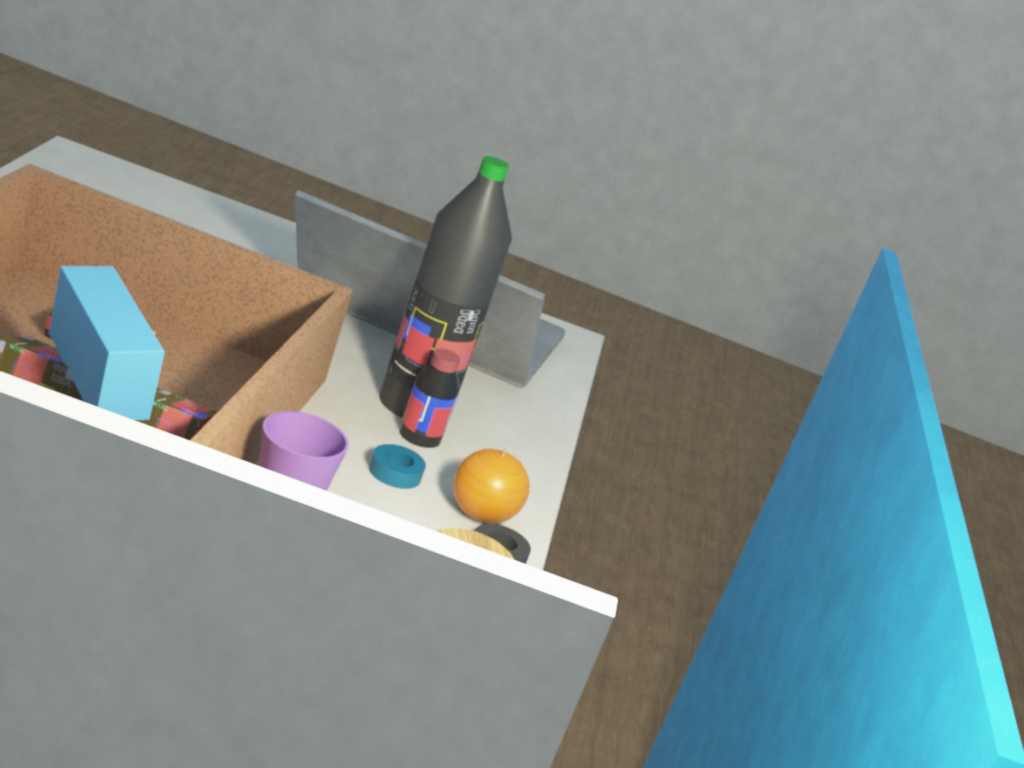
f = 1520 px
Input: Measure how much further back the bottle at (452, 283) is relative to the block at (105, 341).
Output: roughly 0.32 m
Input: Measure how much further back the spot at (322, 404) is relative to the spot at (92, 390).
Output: roughly 0.34 m
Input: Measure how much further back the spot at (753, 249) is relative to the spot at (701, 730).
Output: roughly 2.55 m
